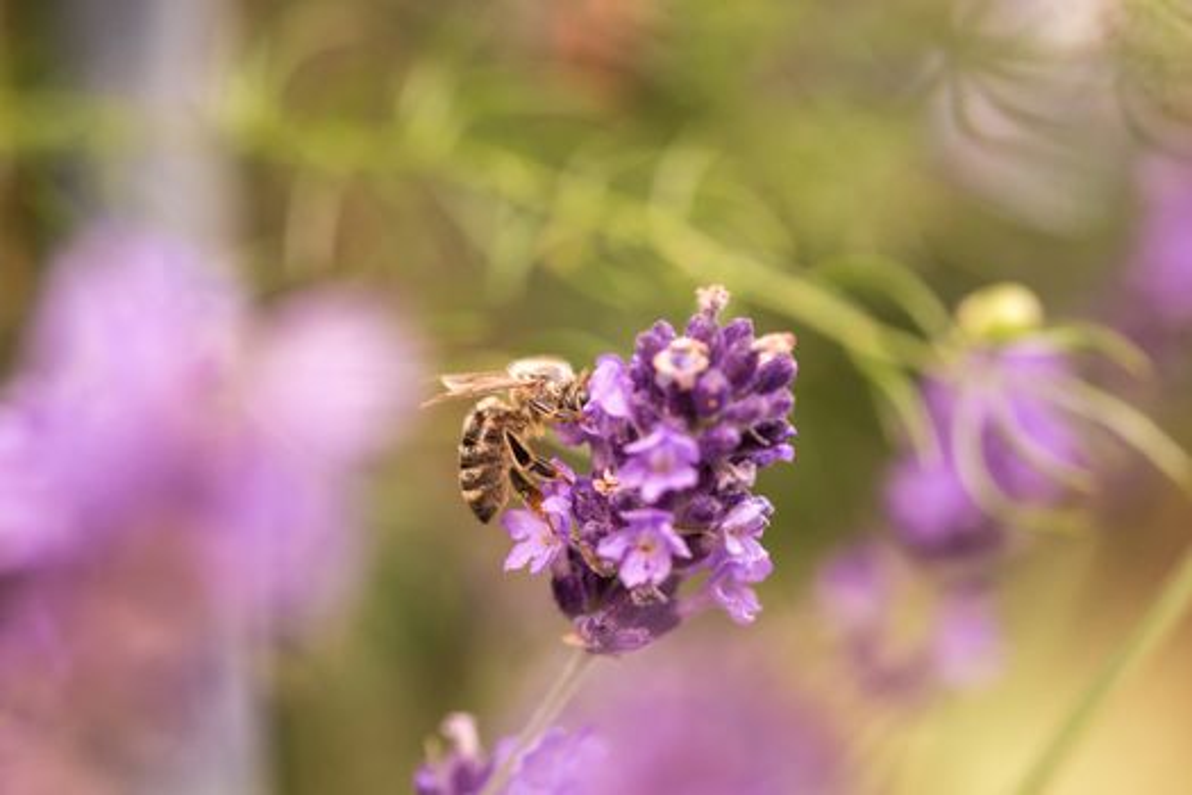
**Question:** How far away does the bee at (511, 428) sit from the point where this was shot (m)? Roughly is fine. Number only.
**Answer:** 0.18

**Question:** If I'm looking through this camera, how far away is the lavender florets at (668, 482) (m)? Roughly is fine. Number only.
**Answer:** 0.15

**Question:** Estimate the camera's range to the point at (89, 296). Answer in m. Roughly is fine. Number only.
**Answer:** 0.26

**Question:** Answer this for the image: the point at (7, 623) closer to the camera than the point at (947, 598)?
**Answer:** Yes.

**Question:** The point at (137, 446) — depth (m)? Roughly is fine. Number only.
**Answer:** 0.22

